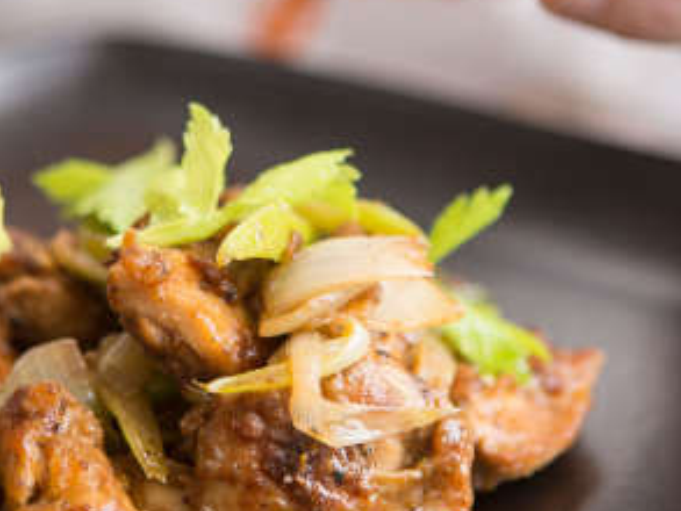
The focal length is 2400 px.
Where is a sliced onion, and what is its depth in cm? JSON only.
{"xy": [282, 368], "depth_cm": 39.5}
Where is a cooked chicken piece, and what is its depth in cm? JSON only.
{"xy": [331, 488], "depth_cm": 39.3}
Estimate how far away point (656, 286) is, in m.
0.500
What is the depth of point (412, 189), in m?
0.552
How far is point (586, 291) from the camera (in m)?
0.502
